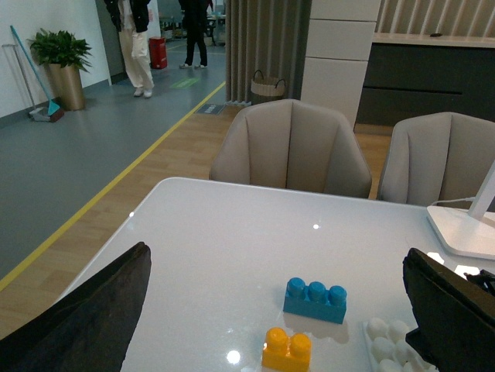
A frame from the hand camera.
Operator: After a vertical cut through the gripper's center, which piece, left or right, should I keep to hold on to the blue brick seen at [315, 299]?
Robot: right
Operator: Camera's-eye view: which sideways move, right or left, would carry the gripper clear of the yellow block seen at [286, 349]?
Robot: left
